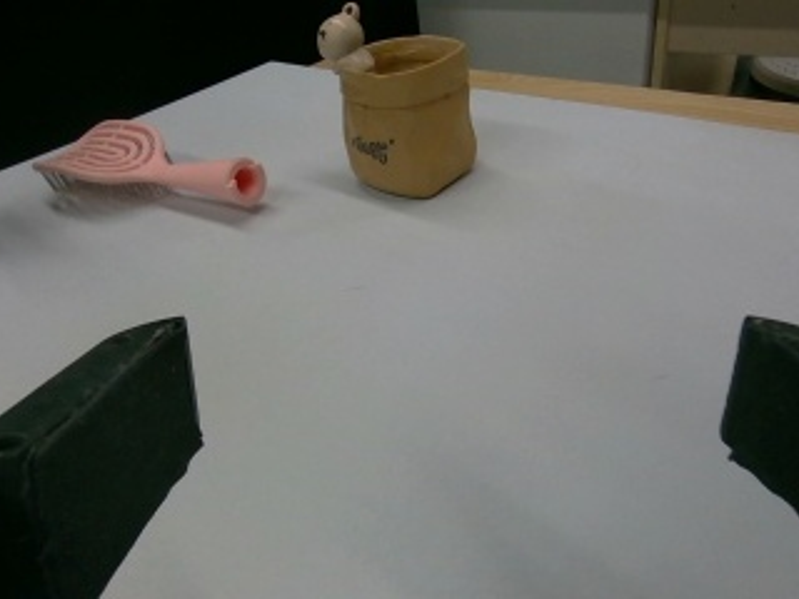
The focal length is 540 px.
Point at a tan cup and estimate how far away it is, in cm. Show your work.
Position in the image: (408, 118)
Edges: (346, 125), (467, 111)
Apparent size = sqrt((467 - 346)^2 + (125 - 111)^2) = 122 px
Actual size: about 7.3 cm
Distance = focal length * actual size / apparent size = 540 * 7.3 / 122 = 32.3 cm
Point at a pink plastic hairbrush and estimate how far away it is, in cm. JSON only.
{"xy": [116, 155], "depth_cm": 40.8}
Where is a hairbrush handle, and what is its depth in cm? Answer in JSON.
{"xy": [223, 180], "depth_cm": 34.3}
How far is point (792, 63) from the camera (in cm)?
153.6
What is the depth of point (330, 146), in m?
0.428
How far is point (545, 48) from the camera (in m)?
1.474
